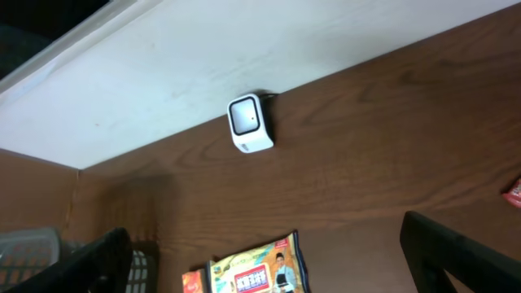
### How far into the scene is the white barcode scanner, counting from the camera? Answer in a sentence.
The photo places the white barcode scanner at a depth of 62.0 cm.

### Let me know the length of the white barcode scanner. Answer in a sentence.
Judging from the image, the white barcode scanner is about 13.7 cm long.

